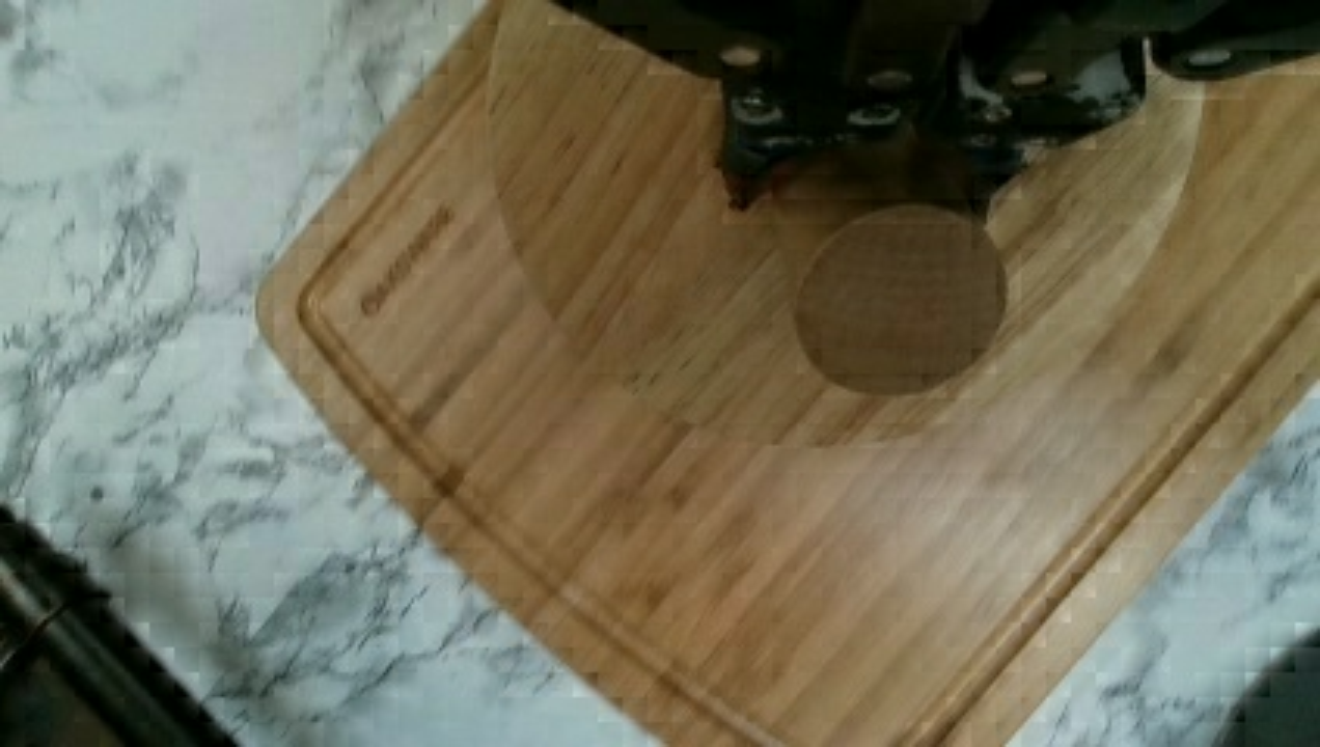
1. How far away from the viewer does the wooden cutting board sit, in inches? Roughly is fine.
12
